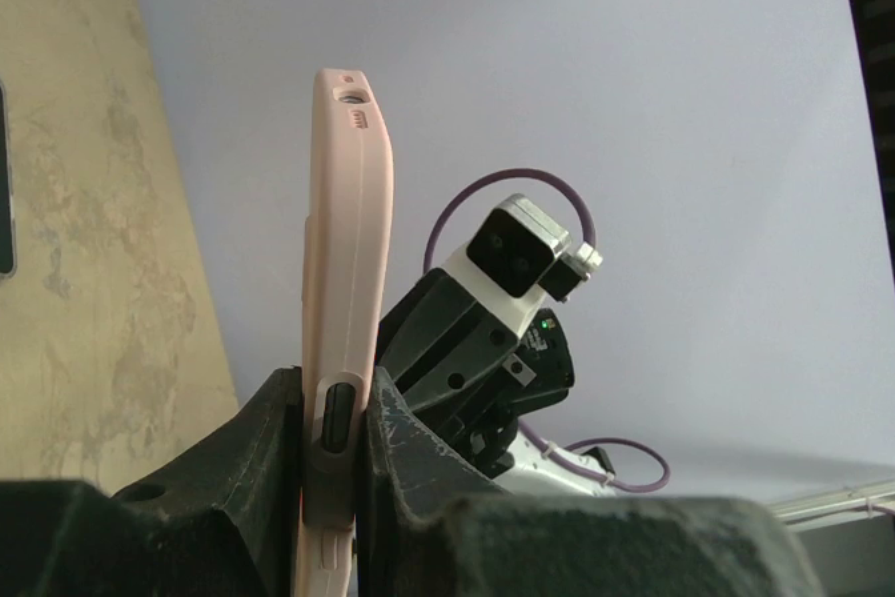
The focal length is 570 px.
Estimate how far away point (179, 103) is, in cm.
79.4
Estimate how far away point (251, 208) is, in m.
0.805
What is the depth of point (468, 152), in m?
0.785
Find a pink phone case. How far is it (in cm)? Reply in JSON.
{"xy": [345, 251], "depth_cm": 9.3}
